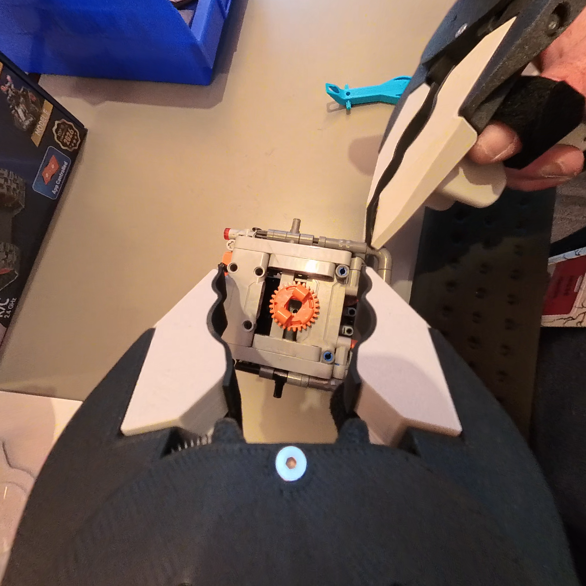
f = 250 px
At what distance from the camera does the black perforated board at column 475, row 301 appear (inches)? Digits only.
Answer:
8.2
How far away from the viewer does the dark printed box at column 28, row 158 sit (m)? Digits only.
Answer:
0.254
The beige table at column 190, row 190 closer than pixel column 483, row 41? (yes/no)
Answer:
no
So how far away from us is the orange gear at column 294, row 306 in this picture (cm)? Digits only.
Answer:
14.9
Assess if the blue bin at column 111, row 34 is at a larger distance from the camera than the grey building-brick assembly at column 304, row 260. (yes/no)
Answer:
yes
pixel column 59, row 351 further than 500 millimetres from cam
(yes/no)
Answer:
no
